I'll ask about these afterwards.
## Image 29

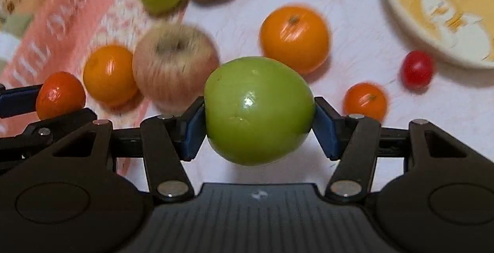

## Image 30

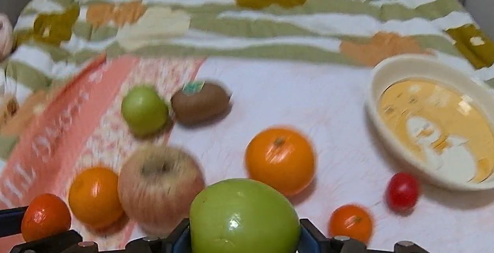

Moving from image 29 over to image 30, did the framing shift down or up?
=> up
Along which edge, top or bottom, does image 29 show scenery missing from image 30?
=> bottom
